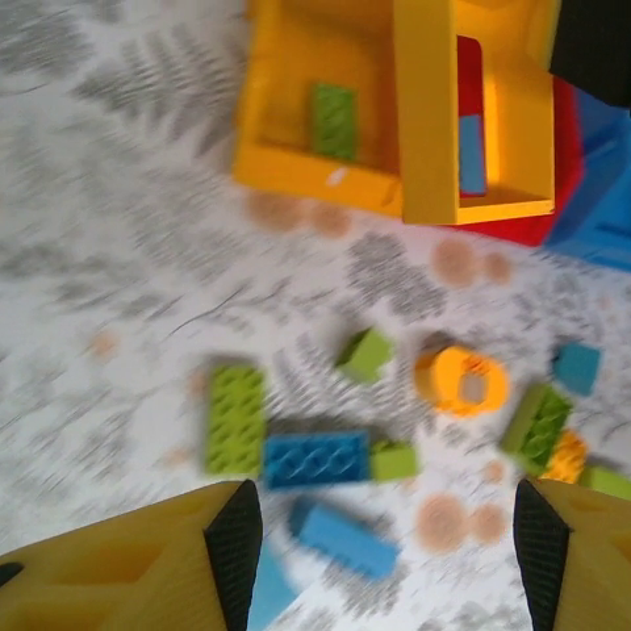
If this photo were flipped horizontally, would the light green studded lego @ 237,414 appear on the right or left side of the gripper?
right
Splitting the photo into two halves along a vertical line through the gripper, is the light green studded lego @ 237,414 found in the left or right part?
left
